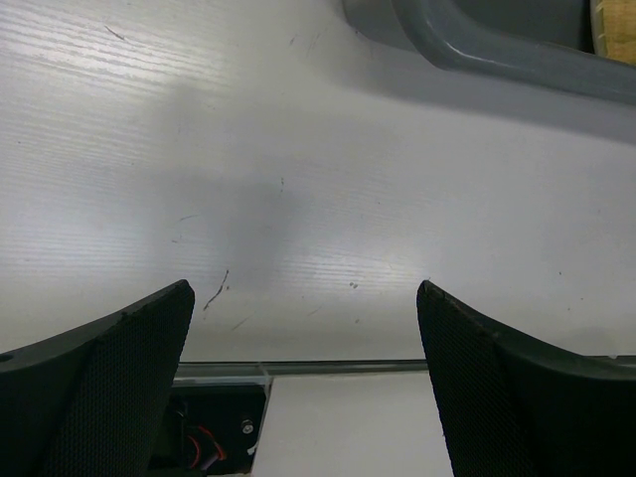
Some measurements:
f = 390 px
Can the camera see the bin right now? yes
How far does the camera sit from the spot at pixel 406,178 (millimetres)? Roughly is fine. ~345 millimeters
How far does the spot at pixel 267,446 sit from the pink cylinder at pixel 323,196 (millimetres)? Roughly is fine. This image doesn't seem to have a pink cylinder in it.
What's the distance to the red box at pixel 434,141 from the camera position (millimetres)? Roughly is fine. I can't find the red box in this picture.
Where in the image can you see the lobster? I don't see the lobster anywhere in the frame.
